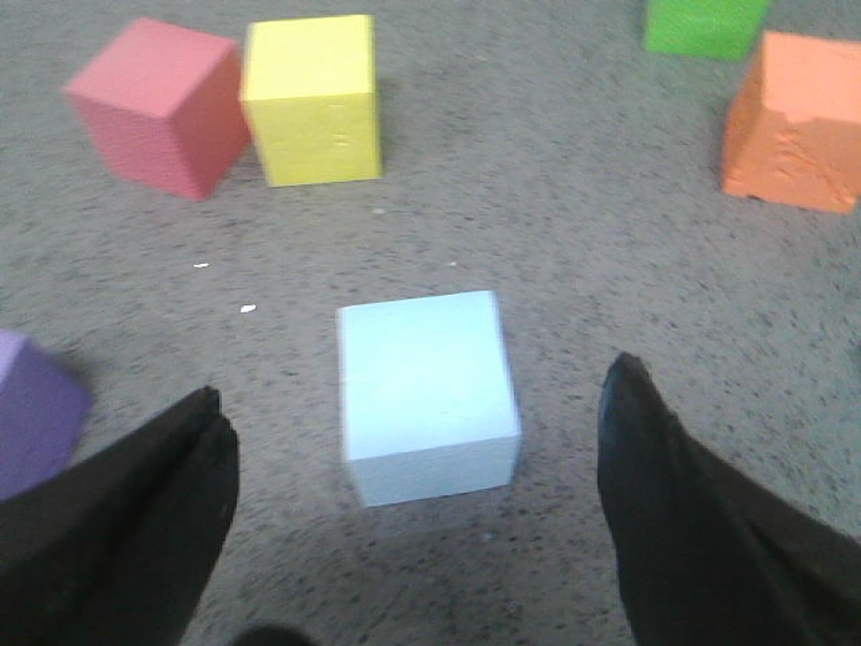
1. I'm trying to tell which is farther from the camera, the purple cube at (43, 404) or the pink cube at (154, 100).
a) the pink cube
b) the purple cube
a
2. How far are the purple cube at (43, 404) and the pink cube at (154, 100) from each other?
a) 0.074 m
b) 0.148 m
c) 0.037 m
b
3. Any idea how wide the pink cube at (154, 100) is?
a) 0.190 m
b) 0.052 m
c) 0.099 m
c
